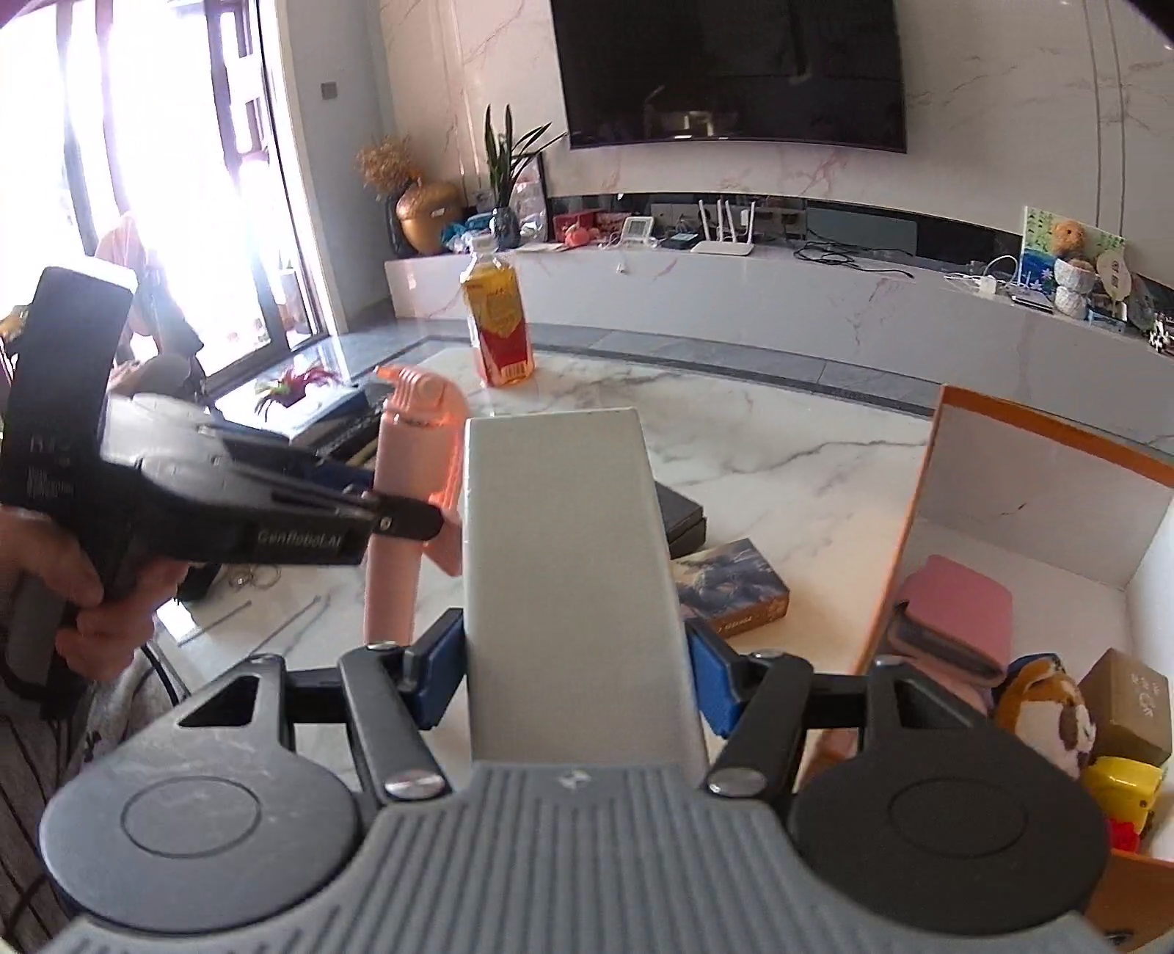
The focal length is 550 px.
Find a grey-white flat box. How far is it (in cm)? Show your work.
Pixel: (569, 558)
Edges: (465, 604), (676, 592)
Apparent size = sqrt((676 - 465)^2 + (604 - 592)^2) = 211 px
Real size ≈ 4.6 cm
Distance = focal length * real size / apparent size = 550 * 4.6 / 211 = 12.0 cm
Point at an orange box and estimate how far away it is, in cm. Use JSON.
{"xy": [1043, 478], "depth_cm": 27.5}
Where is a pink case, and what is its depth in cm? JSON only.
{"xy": [954, 610], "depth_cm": 24.7}
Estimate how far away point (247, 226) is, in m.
2.034
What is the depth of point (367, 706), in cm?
7.3
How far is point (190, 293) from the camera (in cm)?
195.9
